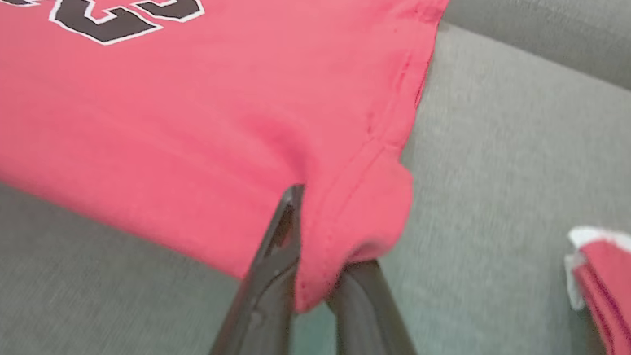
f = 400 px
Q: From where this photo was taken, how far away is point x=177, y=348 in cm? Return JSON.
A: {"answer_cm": 15.8}
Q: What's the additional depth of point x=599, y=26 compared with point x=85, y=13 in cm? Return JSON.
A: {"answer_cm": 17.6}
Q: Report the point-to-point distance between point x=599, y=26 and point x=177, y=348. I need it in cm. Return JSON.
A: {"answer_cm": 46.1}
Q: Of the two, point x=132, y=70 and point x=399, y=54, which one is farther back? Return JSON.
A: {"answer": "point x=399, y=54"}
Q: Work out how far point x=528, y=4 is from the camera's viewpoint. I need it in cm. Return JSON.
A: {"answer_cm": 39.4}
